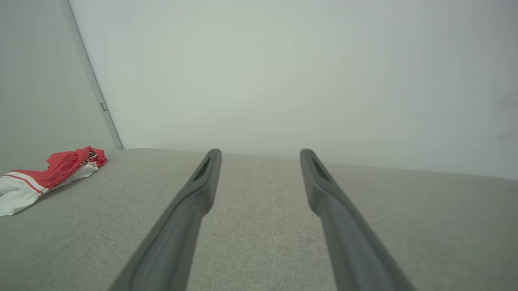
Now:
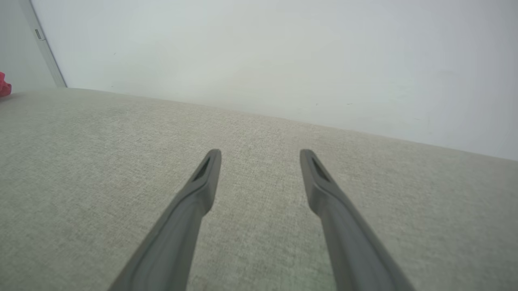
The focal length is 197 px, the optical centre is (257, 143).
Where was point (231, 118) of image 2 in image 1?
[269, 164]
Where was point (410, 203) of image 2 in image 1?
[381, 207]
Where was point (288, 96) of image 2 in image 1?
[302, 140]
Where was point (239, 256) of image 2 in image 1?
[299, 235]
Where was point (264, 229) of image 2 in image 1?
[307, 224]
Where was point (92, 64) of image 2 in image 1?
[146, 127]
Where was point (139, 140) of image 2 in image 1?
[222, 185]
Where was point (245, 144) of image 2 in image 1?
[285, 182]
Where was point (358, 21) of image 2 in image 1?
[345, 88]
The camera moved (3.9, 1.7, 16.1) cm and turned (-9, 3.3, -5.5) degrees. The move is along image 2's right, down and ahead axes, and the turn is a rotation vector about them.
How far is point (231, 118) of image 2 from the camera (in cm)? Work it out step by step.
In image 1: (269, 164)
Lens distortion: small
Without the rotation = (269, 164) rotated by (9, -3.3, 5.5) degrees = (257, 134)
Parallax in x = 257 - 231 = 26 px
Pixels from centre = 257 - 257 = 0 px
Depth = (focal length × move right - pixels from centre × move ahead) / parallax = (197 × 3.9 - 0 × 16.1) / 26 = (768.3 - 0) / 26 = 768.3 / 26 = 29.5 cm
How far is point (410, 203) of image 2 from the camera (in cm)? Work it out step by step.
In image 1: (381, 207)
Lens distortion: small
Without the rotation = (381, 207) rotated by (9, -3.3, 5.5) degrees = (356, 183)
Parallax in x = 356 - 410 = -54 px
Pixels from centre = 356 - 257 = 99 px
Depth = (focal length × move right - pixels from centre × move ahead) / parallax = (197 × 3.9 - 99 × 16.1) / (-54) = (768.3 - 1593.9) / (-54) = -825.6 / (-54) = 15.3 cm
